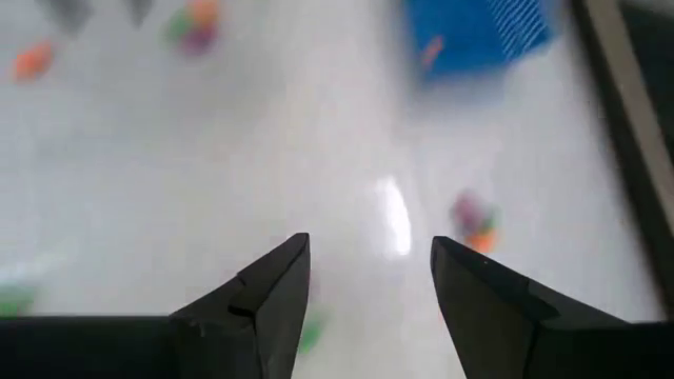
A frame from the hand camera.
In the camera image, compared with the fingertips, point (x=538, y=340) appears lower.
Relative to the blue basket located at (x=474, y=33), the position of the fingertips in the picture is lower.
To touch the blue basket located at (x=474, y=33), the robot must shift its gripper 11.5 cm to the right, 8.1 cm up and 25.0 cm forward.
